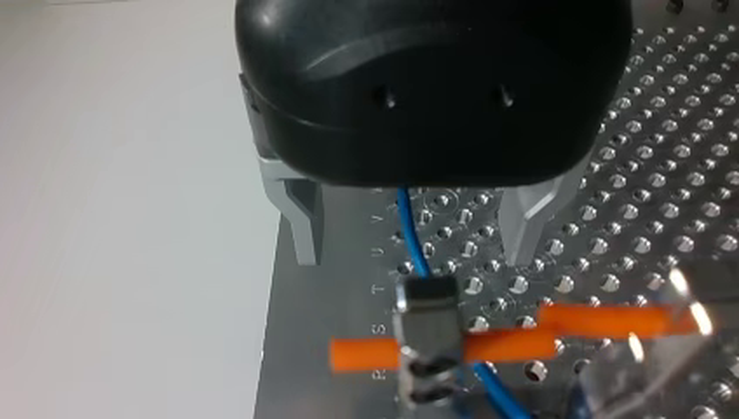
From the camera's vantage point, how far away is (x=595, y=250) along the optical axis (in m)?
0.247

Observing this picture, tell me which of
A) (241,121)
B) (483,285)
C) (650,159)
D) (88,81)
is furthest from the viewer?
(88,81)

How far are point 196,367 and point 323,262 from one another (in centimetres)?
7.5

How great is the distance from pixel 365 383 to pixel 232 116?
0.693ft

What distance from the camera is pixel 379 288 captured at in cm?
24.0

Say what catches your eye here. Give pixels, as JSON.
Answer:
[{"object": "orange bar", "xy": [523, 336]}, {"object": "metal clip", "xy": [427, 308]}, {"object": "cable", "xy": [412, 236]}]

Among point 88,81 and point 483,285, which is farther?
point 88,81

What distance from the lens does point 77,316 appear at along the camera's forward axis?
10.56 inches

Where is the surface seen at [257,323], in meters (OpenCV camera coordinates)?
(-0.057, 0.047, 0.255)

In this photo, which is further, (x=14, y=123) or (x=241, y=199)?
(x=14, y=123)

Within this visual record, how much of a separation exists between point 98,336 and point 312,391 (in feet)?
0.397

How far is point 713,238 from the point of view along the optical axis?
0.249 meters

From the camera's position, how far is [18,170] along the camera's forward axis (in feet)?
1.108

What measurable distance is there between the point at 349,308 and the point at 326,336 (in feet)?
0.053

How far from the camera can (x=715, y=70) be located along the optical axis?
32.3 centimetres

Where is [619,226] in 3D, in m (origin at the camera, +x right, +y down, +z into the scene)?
(0.118, 0.000, 0.256)

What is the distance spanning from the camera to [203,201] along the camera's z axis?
0.308 metres

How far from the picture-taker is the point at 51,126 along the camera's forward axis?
363mm
